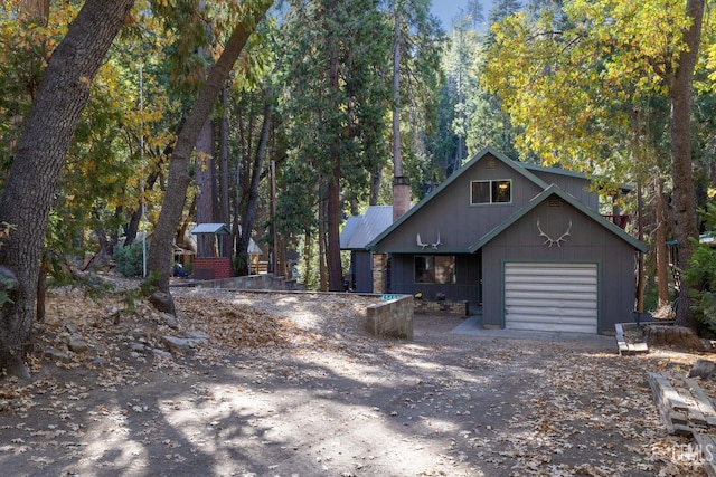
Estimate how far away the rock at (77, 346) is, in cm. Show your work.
Opposite edges: (67, 345), (87, 345)
Physical span: about 25.3 cm
Apparent span = 87 - 67 = 20 px
Focal length: about 560 px
Depth = focal length * physical span / apparent span = 560 * 25.3 / 20 = 708.4 cm
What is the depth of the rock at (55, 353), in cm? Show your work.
Opposite edges: (42, 350), (69, 358)
Physical span: about 32.4 cm
Apparent span = sqrt((69 - 42)^2 + (358 - 350)^2) = 28 px
Depth = focal length * physical span / apparent span = 560 * 32.4 / 28 = 648.0 cm
